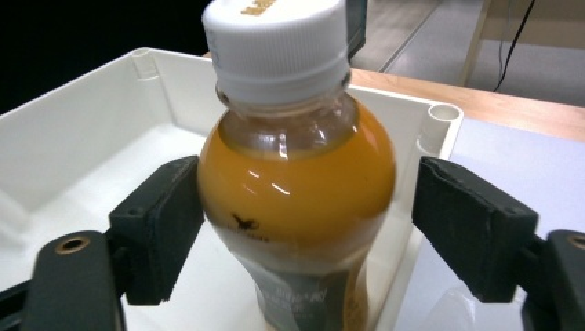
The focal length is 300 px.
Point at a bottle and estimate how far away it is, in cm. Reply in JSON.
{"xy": [297, 168], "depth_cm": 6.4}
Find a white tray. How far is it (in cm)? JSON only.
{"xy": [90, 137], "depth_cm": 27.4}
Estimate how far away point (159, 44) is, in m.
1.187
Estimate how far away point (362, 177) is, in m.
0.066
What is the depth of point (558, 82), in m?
1.538
